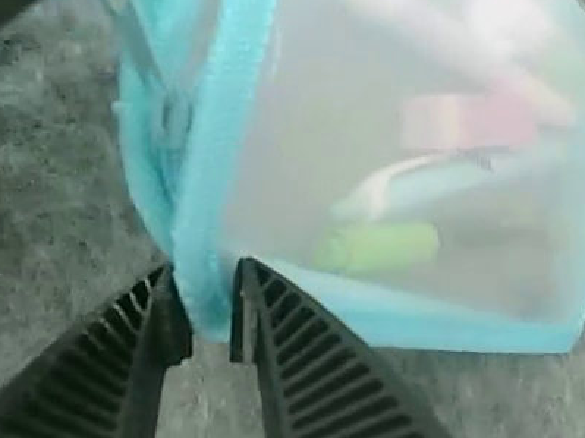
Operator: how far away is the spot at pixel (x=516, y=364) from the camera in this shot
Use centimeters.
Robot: The estimated depth of the spot at pixel (x=516, y=364) from the camera is 24.7 cm.
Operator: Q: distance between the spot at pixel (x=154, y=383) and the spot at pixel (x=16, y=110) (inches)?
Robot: The actual distance between the spot at pixel (x=154, y=383) and the spot at pixel (x=16, y=110) is close to 5.1 in.
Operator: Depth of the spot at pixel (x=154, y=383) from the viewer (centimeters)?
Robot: The camera is separated from the spot at pixel (x=154, y=383) by 10.7 cm.
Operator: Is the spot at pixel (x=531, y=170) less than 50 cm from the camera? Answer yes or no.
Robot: Yes
